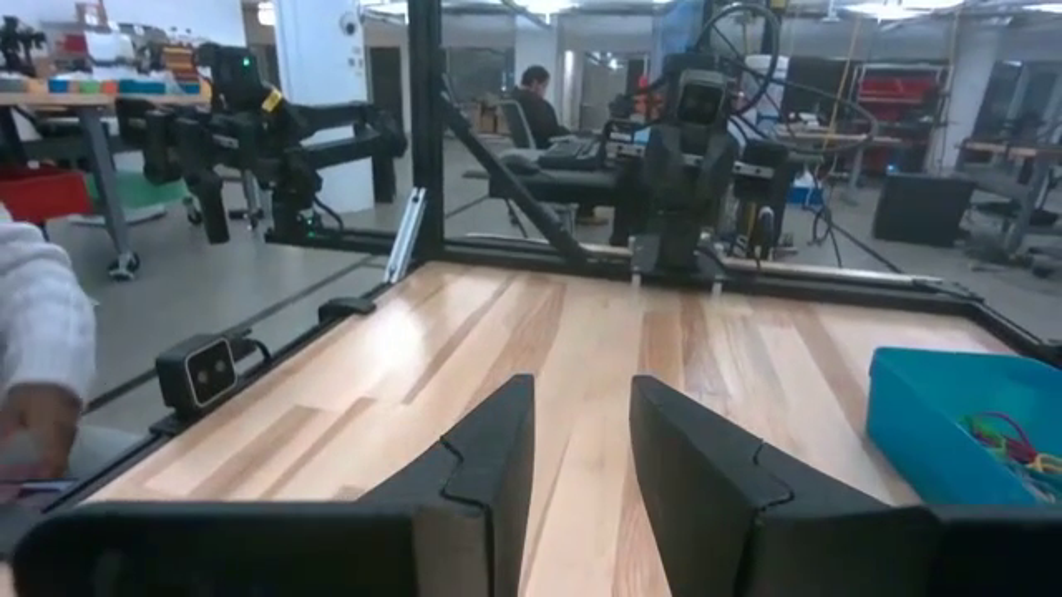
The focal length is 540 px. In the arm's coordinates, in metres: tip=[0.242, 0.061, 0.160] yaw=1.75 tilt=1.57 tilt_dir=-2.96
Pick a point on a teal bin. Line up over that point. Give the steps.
Teal bin: pixel (964, 466)
Where the gripper would land: below the picture
Offset right in the picture ~ 0.256 m
Offset up in the picture ~ 0.163 m
Picture right, in the arm's axes = (cos(yaw), sin(yaw)) = (cos(1.75), sin(1.75)) = (-0.178, 0.984)
Picture up, in the arm's axes = (-sin(yaw), cos(yaw)) = (-0.984, -0.178)
Move = offset right * picture right + offset up * picture up = 0.256 * (-0.178, 0.984) + 0.163 * (-0.984, -0.178) = (-0.206, 0.223) m
Target = tip + move = (0.242, 0.061) + (-0.206, 0.223) = (0.036, 0.284) m
Length of the move = sqrt((-0.206)**2 + 0.223**2) = 0.304 m
Lined up already (within 0.02 m)? 0.304 >= 0.02, so no
